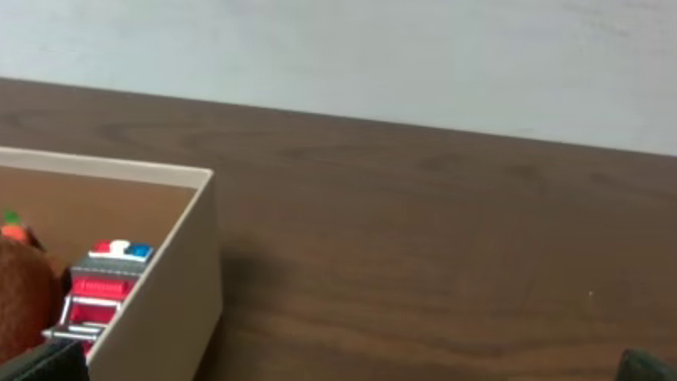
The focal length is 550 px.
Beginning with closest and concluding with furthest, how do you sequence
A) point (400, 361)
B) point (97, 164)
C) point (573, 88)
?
1. point (97, 164)
2. point (400, 361)
3. point (573, 88)

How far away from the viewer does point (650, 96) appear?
0.542 meters

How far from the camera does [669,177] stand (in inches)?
21.01

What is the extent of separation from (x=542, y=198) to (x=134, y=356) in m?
0.381

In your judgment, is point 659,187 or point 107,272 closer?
point 107,272

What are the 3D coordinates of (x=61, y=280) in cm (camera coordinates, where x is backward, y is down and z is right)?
(-28.4, 4.7, -14.3)

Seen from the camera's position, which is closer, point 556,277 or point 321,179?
point 556,277

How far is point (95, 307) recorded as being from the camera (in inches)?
9.88

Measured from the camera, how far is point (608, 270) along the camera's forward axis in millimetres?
401

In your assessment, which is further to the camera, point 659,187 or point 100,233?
point 659,187

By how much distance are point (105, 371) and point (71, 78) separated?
0.549 m

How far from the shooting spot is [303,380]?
302 millimetres

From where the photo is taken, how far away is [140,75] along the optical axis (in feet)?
2.061

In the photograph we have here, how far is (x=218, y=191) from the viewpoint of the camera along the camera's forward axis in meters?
0.466

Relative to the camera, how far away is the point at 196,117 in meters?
0.593

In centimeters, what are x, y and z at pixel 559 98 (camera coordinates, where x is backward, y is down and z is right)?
(-55.9, -9.4, 22.7)

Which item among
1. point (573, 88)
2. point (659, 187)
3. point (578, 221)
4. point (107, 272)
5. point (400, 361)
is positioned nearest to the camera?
point (107, 272)

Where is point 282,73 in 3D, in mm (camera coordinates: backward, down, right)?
(-596, -127, -60)

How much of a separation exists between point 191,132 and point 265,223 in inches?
7.15

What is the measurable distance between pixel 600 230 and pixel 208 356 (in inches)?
12.79

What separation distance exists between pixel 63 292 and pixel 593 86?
1.652 feet

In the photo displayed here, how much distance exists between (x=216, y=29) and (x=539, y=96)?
345 millimetres

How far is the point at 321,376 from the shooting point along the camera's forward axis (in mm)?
305
